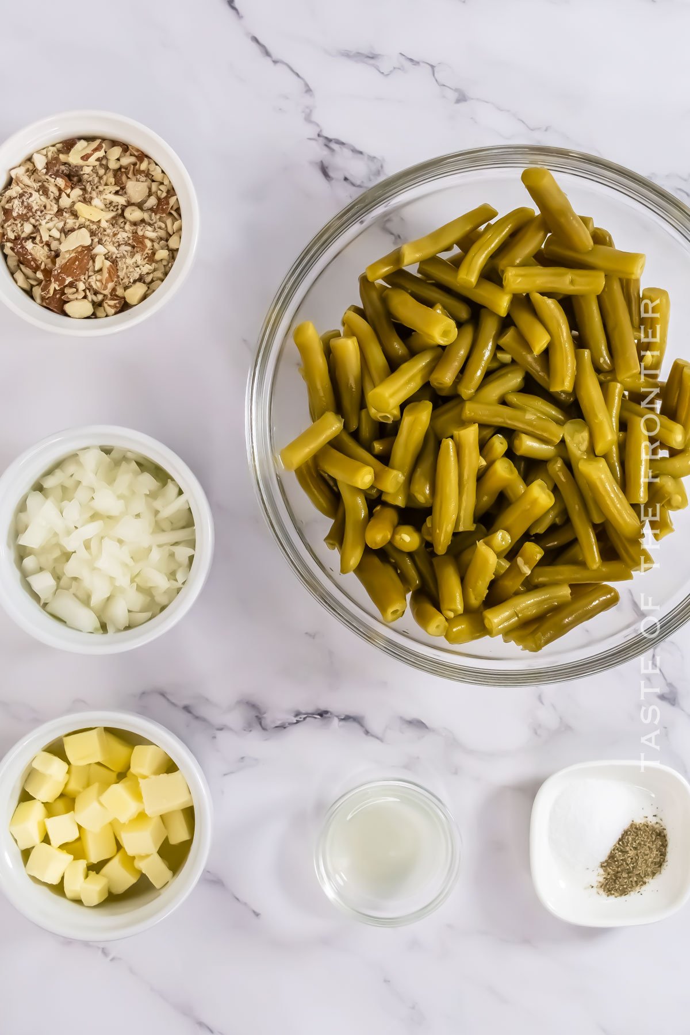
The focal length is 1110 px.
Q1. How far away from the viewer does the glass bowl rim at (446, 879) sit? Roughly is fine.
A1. 48 cm

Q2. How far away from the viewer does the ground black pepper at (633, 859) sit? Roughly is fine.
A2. 48 cm

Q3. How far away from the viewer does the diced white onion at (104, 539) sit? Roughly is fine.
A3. 44 cm

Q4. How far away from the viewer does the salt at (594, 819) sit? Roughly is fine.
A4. 47 cm

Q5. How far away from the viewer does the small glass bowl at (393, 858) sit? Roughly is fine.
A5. 49 cm

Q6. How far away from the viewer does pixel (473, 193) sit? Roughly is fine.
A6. 44 cm

